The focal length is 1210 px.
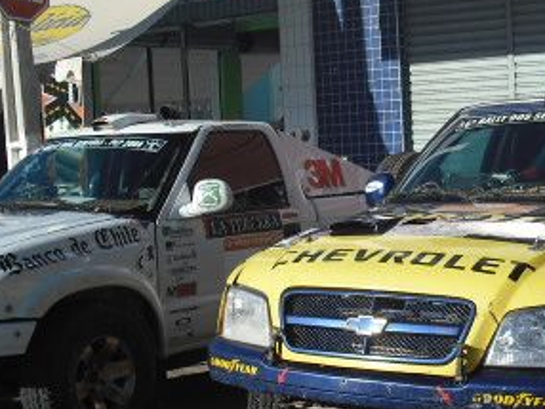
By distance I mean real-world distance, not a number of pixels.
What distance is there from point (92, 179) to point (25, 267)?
1259 millimetres

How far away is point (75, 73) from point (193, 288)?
8474mm

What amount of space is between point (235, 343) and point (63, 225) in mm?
1728

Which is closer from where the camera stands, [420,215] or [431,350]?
[431,350]

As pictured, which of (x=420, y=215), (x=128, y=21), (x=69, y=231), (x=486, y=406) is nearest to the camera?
(x=486, y=406)

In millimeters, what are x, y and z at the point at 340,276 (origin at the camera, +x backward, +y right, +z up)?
(-4639, 259, -277)

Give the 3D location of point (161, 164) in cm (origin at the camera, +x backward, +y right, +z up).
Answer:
(-699, -63, 23)

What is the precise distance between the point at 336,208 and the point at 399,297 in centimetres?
350

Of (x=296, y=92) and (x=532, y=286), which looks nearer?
(x=532, y=286)

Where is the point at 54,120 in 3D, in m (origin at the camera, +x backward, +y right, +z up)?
(-14.93, -2.63, 1.01)

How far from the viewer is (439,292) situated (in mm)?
4346

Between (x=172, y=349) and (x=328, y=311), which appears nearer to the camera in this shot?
(x=328, y=311)

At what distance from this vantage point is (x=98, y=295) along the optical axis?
20.5ft

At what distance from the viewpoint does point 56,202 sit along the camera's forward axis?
697 cm

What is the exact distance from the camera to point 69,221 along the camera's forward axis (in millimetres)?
6443

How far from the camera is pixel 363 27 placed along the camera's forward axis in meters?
14.5

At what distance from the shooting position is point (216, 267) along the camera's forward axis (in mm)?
6963

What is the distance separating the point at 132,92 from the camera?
18.2 m

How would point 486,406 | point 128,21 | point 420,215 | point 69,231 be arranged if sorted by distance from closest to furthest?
1. point 486,406
2. point 420,215
3. point 69,231
4. point 128,21

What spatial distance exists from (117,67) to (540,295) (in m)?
14.7

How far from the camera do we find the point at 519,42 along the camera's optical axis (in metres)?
13.4

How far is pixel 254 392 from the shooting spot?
502 cm

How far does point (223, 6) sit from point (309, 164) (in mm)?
9044
